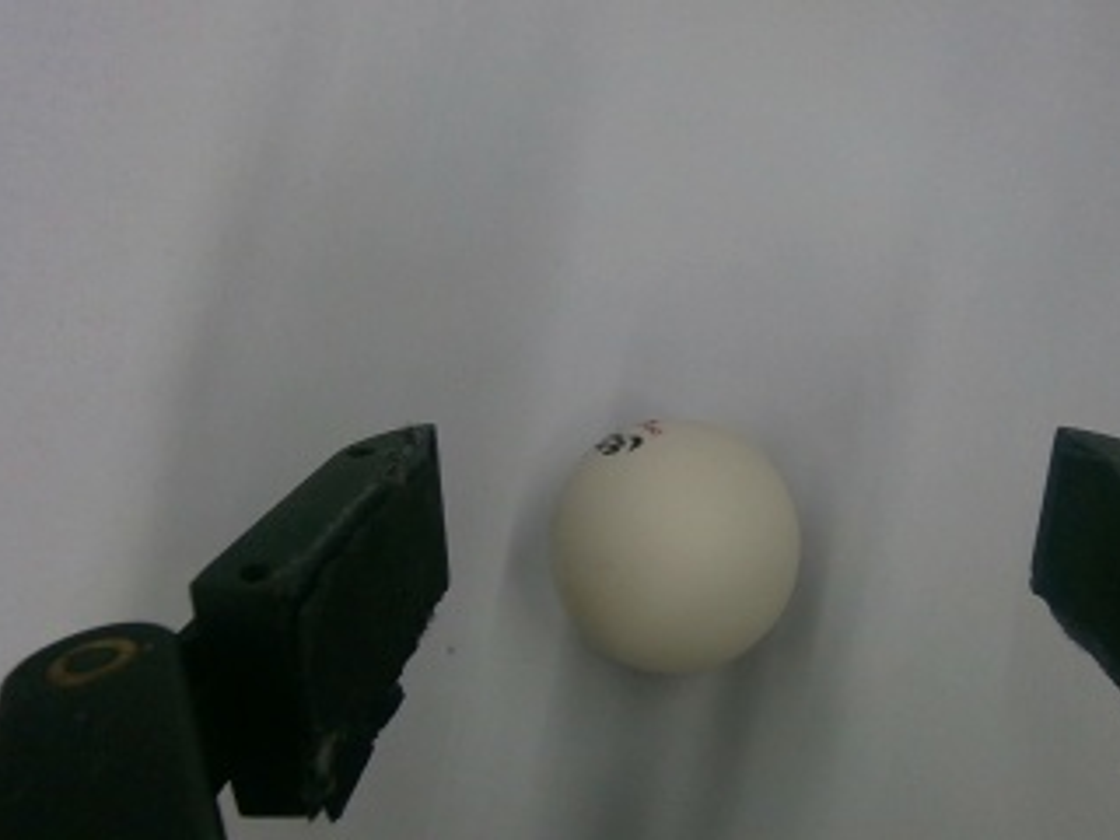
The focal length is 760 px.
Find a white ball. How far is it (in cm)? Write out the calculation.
Pixel: (677, 523)
Edge pixels: (554, 546), (799, 546)
Span in pixels = 799 − 554 = 245 px
Actual span ≈ 3.8 cm
Depth = focal length × actual span ÷ span in pixels = 760 × 3.8 ÷ 245 = 11.8 cm
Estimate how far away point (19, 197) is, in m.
0.157
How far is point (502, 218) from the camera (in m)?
0.155
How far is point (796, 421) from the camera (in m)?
0.149
